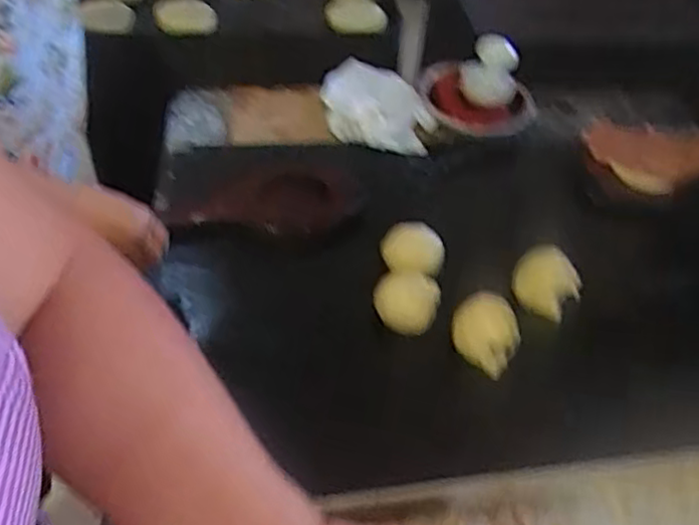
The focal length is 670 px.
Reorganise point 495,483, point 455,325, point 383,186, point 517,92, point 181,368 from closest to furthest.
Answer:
point 181,368
point 495,483
point 455,325
point 383,186
point 517,92

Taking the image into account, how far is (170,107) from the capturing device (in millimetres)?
1129

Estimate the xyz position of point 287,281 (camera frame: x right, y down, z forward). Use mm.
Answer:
(-86, 26, 928)

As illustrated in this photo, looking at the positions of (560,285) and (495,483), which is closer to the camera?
(495,483)

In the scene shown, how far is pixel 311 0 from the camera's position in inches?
51.34

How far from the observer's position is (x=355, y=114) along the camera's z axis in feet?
3.697

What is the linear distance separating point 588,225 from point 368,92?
41.8 centimetres

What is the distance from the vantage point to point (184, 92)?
3.760 feet

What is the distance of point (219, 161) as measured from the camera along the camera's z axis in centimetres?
101.4

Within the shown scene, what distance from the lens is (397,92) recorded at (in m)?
1.114

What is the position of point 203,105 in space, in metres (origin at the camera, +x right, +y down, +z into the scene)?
(-0.251, -0.269, 1.141)

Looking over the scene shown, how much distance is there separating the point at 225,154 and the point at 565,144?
0.530m

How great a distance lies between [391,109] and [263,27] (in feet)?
0.897

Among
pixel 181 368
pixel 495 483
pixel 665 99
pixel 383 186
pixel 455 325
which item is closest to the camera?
pixel 181 368

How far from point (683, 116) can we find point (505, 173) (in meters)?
0.425

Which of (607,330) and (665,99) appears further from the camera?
(665,99)

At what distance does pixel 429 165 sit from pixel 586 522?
21.47 inches

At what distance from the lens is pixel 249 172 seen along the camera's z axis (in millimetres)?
978

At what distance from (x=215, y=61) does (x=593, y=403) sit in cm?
84.4

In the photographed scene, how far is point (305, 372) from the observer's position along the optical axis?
0.924m

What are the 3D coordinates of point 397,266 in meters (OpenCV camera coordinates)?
(0.059, 0.004, 0.830)

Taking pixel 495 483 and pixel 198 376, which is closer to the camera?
pixel 198 376

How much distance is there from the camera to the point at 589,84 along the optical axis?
119.3 cm
